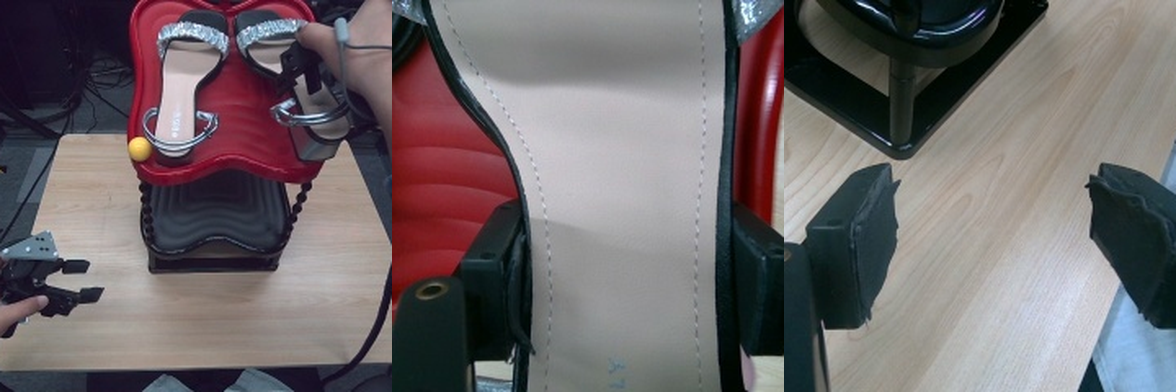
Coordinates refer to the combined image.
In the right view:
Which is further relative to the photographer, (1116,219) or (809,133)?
(809,133)

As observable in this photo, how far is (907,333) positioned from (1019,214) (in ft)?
0.379

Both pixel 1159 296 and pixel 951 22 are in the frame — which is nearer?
pixel 1159 296

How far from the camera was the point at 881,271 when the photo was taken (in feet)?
0.298

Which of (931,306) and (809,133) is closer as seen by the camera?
(931,306)

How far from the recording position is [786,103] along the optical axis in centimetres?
26.9

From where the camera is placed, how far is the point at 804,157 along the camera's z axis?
25.0cm

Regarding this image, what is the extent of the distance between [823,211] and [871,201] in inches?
0.44

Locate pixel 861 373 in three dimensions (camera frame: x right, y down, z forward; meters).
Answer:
(-0.066, 0.098, 0.194)

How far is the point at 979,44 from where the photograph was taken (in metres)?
0.209

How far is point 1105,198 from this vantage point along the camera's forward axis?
0.099 meters

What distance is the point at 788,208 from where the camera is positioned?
229mm

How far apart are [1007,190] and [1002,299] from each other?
84mm

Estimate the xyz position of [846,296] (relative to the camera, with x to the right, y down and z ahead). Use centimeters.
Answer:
(-3.0, 2.2, 7.7)

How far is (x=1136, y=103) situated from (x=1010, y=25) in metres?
0.151

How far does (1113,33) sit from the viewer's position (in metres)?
0.414

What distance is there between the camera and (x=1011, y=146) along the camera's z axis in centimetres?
29.8
